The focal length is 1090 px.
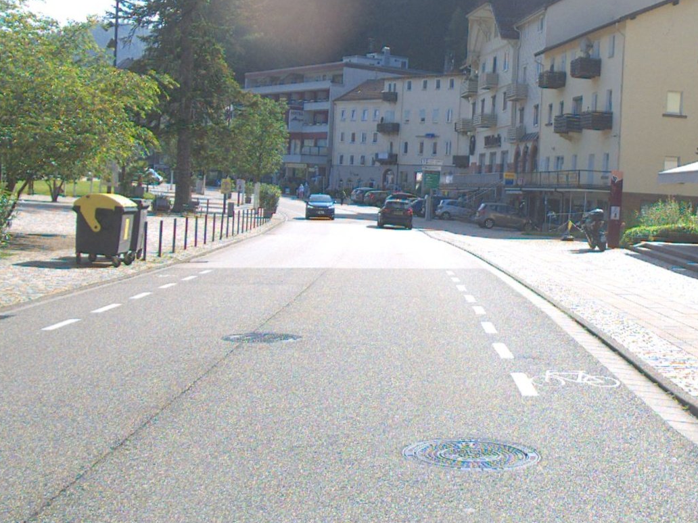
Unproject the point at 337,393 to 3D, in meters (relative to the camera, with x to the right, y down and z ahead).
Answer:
(-0.08, 1.00, 8.79)

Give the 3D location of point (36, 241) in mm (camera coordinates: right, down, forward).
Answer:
(-8205, -521, 29961)

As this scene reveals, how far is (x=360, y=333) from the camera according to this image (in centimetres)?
1265

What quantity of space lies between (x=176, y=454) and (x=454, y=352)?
474 cm

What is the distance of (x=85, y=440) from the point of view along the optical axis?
718 cm

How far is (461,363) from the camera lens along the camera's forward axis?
34.0 ft

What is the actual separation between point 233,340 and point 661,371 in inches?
177

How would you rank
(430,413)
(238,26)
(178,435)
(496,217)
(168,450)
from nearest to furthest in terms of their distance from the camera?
1. (168,450)
2. (178,435)
3. (430,413)
4. (238,26)
5. (496,217)

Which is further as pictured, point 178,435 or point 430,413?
point 430,413

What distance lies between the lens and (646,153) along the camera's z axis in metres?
63.0

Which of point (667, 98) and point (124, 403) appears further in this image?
point (667, 98)

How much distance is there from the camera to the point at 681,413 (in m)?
8.08

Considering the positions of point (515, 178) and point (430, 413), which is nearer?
point (430, 413)

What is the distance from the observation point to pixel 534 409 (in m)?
8.19

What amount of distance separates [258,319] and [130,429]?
6.67m

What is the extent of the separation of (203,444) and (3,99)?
61.3 ft

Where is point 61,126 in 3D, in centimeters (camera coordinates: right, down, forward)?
(-637, -290, 2501)

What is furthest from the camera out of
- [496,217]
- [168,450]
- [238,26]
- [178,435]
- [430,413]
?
[496,217]

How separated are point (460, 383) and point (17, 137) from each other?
17898 mm

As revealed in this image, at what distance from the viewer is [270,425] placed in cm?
763

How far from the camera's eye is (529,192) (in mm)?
77346

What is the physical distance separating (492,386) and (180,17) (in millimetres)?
55770

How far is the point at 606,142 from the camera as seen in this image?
6512 cm
